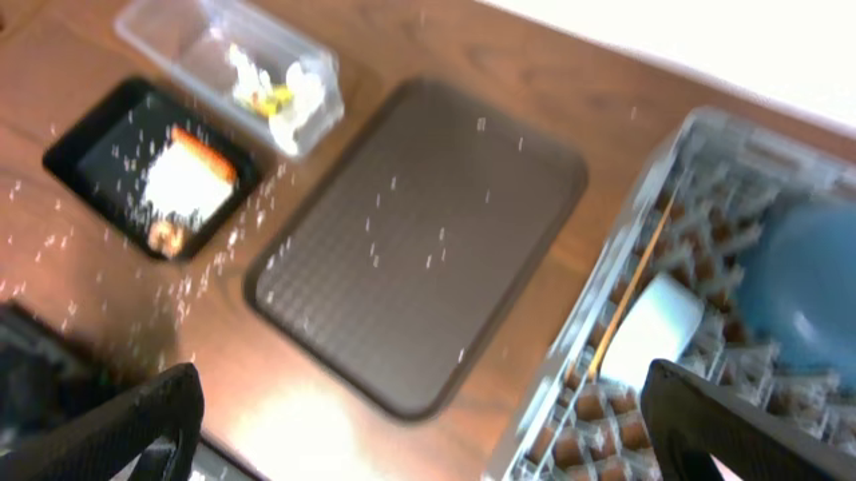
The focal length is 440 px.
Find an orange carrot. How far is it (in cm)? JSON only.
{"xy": [202, 158], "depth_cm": 60.5}
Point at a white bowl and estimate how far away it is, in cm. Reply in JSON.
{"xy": [657, 321], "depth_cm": 38.6}
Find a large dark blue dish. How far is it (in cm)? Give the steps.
Position in the image: (803, 289)
Edges: (796, 206), (796, 369)
Span in pixels = 369 - 206 = 163 px
Actual span: about 16.7 cm
Distance = focal length * actual span / span in pixels = 440 * 16.7 / 163 = 45.1 cm
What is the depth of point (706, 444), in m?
0.075
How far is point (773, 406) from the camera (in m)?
0.466
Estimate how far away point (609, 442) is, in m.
0.468
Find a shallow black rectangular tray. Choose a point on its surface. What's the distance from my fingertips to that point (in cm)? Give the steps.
Where the fingertips would meet: pixel (423, 397), depth: about 9.5 cm
Shallow black rectangular tray: pixel (82, 151), depth: about 63.2 cm
Ahead = object depth - fingertip depth = 63.2 - 9.5 = 53.7 cm
Right of the fingertips: about -50.2 cm
Down from the fingertips: about -16.2 cm
Straight-line distance = sqrt(ahead^2 + right^2 + down^2) = sqrt(53.7^2 + (-50.2)^2 + (-16.2)^2) = 75.3 cm
